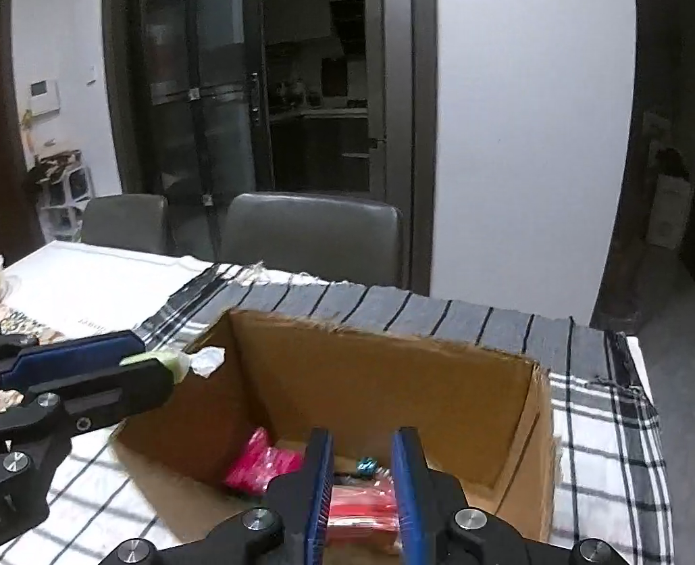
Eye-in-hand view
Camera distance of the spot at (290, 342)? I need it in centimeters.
about 30.0 cm
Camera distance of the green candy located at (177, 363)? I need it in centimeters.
about 14.4 cm
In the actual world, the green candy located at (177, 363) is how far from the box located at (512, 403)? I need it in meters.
about 0.216 m
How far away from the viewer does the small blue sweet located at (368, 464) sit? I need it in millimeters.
about 328 mm
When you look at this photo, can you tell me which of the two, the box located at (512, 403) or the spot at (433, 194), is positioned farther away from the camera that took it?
the spot at (433, 194)
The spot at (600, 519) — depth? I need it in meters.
about 0.266 m
